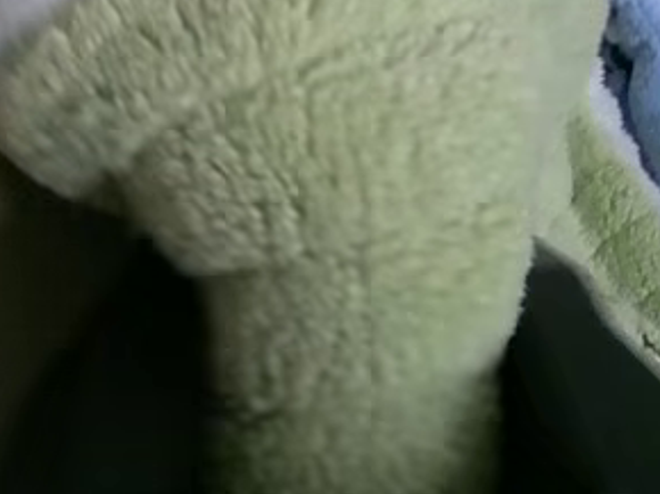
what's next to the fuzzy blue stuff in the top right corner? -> fluffy green fabric
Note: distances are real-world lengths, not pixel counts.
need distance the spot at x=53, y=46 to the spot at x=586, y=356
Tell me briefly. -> It comes to 0.04 meters.
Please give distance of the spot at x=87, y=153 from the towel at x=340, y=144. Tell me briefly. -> Estimated: 0.02 meters.
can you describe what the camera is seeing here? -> it's a blurry close-up of pale green, fluffy fabric that fills most of the view and hangs down in the middle. there are dark, shadowy areas on both sides near the bottom. another bit of green fabric and something fuzzy and blue show at the right edge.
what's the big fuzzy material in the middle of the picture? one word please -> fabric
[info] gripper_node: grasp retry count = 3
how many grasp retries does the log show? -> the log shows a grasp retry count of 3.
